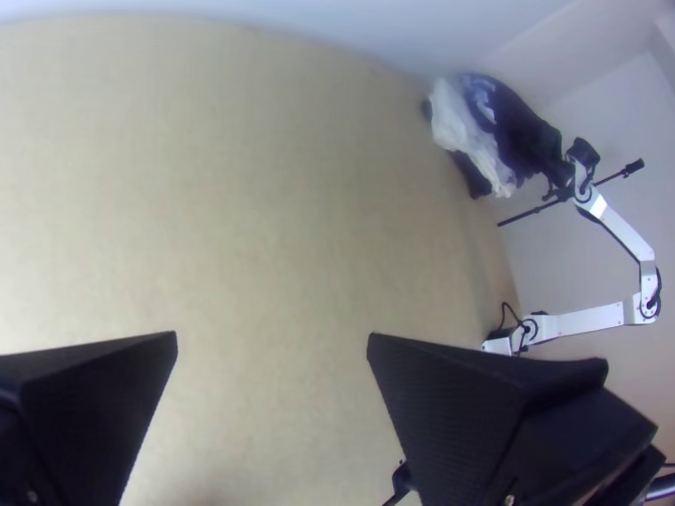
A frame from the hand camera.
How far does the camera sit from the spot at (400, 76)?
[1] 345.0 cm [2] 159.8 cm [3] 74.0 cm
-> 3
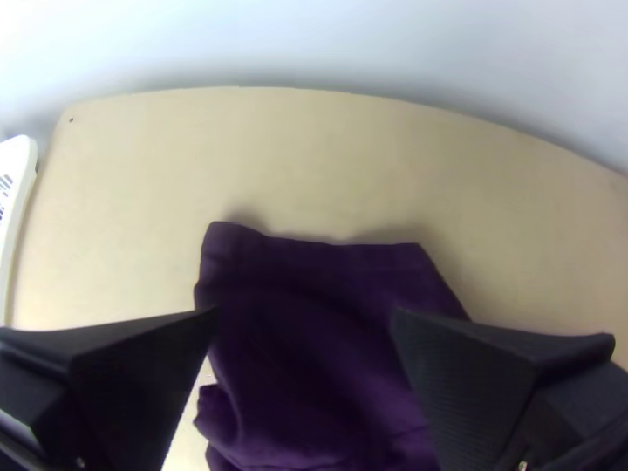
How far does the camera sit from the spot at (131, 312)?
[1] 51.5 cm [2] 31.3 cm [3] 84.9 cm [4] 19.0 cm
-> 4
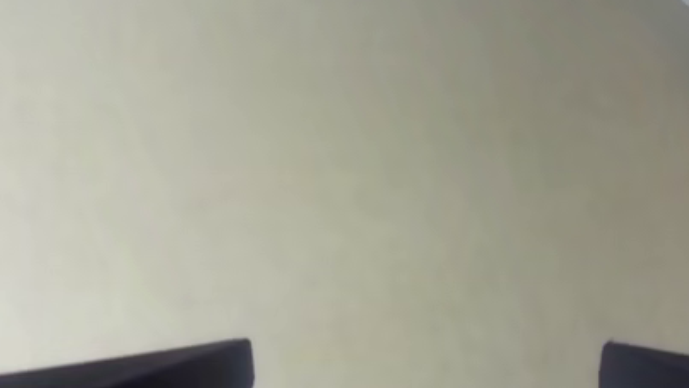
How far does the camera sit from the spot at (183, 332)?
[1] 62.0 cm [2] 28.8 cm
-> 2
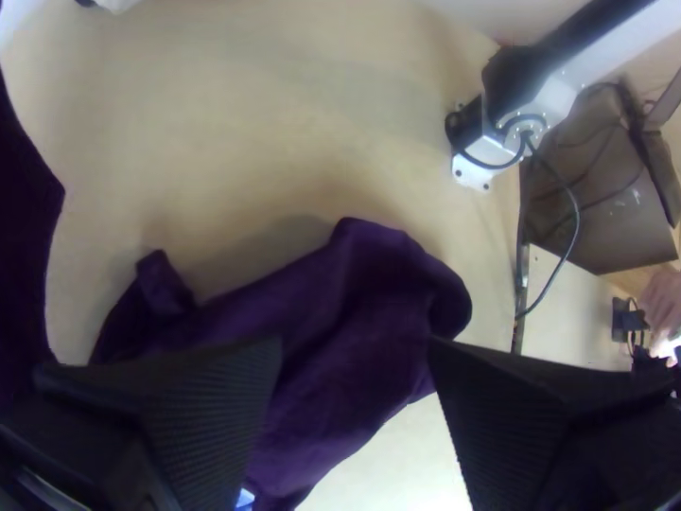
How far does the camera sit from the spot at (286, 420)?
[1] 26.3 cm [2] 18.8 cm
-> 2
